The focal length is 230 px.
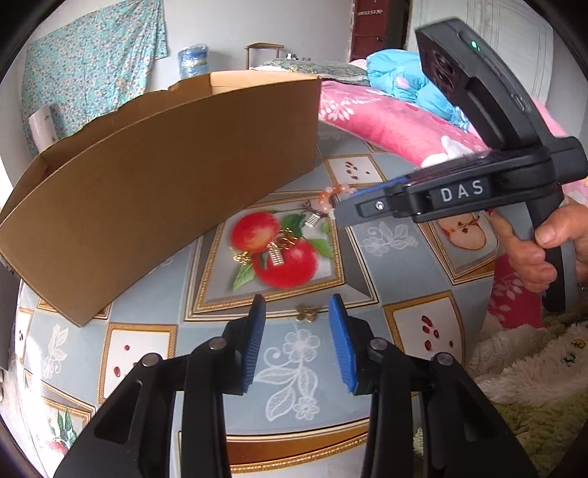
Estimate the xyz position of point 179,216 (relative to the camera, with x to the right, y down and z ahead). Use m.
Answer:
(-0.087, -0.024, 0.155)

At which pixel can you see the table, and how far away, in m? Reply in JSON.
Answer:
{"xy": [141, 337], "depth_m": 0.124}

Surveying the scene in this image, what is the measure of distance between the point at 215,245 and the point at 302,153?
130 mm

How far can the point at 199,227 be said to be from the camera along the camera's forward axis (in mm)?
178

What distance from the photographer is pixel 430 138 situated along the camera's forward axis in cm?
31.4

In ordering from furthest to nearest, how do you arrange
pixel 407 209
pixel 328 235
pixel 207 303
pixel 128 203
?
1. pixel 328 235
2. pixel 207 303
3. pixel 128 203
4. pixel 407 209

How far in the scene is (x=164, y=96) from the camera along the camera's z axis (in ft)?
0.772

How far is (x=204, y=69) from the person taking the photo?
1.270m

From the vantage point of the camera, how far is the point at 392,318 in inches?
5.54

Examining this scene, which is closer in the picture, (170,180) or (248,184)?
(170,180)

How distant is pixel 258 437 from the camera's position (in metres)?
0.091

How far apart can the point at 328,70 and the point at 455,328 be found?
0.934 m

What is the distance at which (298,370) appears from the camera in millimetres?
119

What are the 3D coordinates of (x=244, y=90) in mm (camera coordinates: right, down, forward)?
(-35, -111, 128)

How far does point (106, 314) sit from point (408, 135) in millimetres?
485

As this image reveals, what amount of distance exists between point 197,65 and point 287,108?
5.926 ft

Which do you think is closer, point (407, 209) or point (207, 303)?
point (407, 209)

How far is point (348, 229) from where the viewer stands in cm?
19.7

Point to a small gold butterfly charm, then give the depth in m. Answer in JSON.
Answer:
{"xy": [307, 313], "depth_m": 0.144}

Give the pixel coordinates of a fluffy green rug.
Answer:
[532,415]
